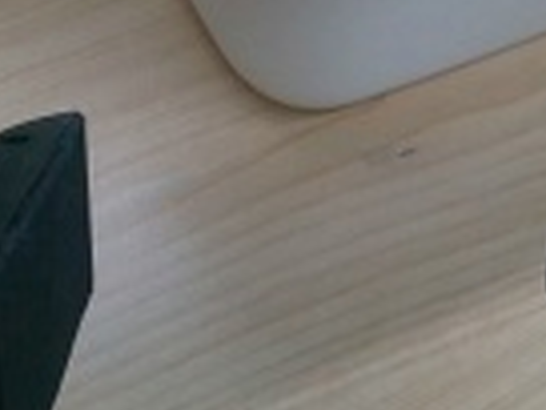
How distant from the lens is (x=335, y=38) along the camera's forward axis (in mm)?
242

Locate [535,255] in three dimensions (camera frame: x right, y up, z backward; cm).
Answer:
(8.1, -1.5, -27.6)

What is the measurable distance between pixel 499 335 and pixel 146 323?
0.104 m

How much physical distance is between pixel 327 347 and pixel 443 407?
0.036m

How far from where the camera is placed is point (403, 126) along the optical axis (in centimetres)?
28.9

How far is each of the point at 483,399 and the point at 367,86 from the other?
98 mm

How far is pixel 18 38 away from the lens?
281 millimetres

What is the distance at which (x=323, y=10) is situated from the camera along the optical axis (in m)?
0.228

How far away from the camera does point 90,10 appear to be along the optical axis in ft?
0.953

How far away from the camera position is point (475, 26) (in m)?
0.269

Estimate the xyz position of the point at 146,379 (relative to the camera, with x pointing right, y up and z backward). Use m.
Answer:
(-0.035, -0.048, -0.243)

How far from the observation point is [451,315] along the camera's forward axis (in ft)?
0.867

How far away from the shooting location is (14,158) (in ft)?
0.291

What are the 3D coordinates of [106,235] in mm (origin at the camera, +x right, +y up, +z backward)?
(-50, -9, -258)

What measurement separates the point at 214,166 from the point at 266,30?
50 mm

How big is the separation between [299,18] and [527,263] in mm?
107

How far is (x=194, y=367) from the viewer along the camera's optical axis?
0.247 metres
